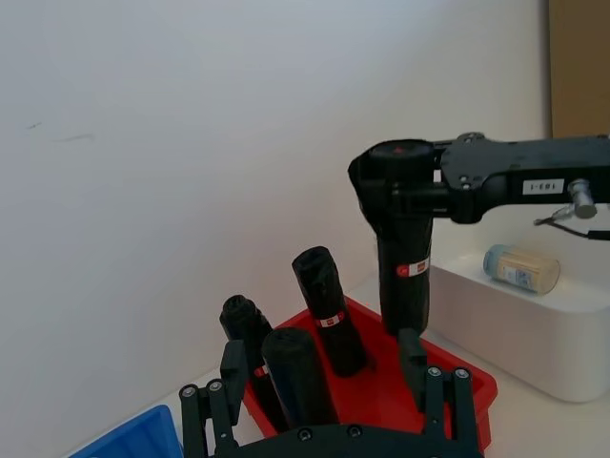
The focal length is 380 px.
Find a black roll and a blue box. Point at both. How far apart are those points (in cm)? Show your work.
Black roll: at (315, 267), depth ≈ 39.2 cm
Blue box: at (147, 436), depth ≈ 38.4 cm
Offset in the image plane ≈ 24.5 cm
Depth offset = 39.2 - 38.4 = 0.8 cm
Straight-line distance = √(offset in the image plane² + depth offset²) = √(24.5² + 0.8²) = 24.5 cm
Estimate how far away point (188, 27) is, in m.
0.450
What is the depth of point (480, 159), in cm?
24.1
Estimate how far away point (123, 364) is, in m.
0.478
